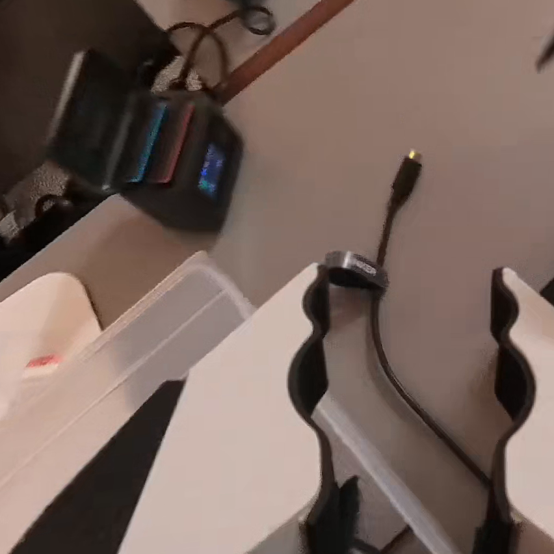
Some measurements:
Measured from the camera, the lit screen located at (212, 169) is 36 centimetres away.
The Euclidean distance from the point at (100, 12) to the point at (495, 125) measures 31 centimetres.
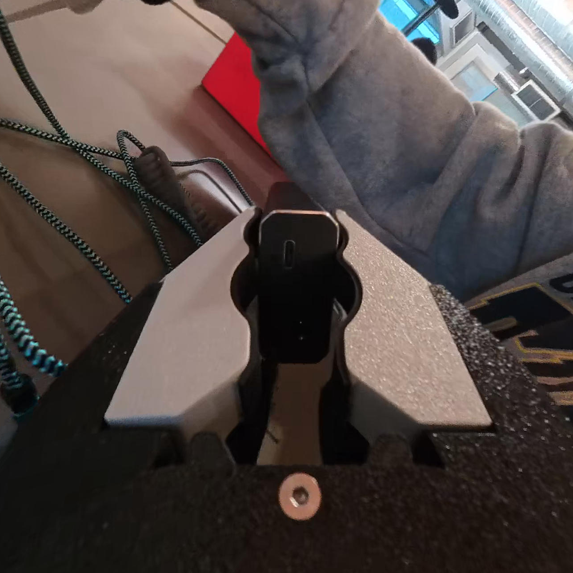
Measured from the camera, the black hub located at (296, 276) is 11 centimetres away.
The Euclidean distance from the black hub located at (296, 276) to the point at (334, 193) measures 20 centimetres.
